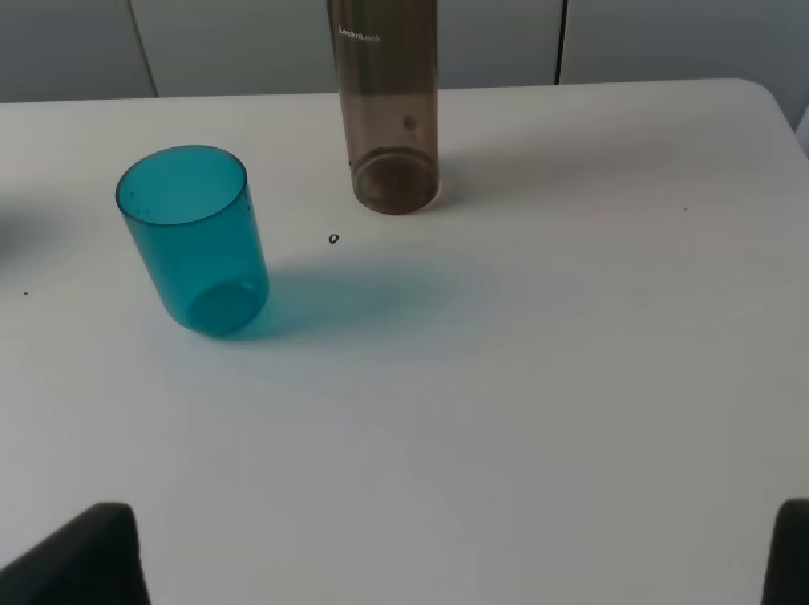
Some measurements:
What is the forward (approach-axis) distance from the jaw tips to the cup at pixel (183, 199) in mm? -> 388
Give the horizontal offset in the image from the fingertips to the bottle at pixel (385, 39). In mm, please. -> 15 to the left
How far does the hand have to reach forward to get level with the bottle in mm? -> 397
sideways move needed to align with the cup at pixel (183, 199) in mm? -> 138 to the left
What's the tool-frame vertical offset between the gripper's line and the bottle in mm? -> 43 up
